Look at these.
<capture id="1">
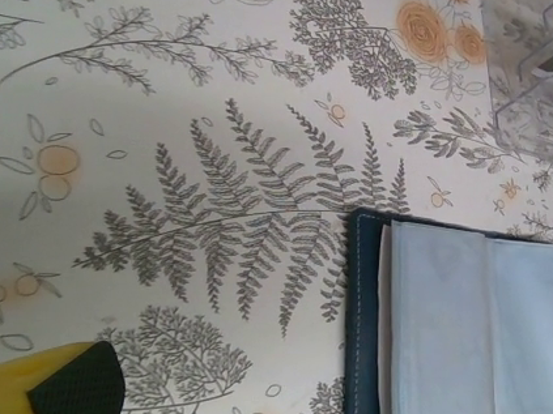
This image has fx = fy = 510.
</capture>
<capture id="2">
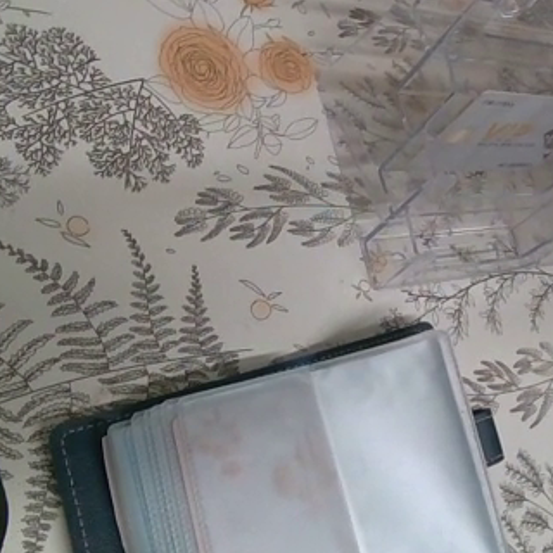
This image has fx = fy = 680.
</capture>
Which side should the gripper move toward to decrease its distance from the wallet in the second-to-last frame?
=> right
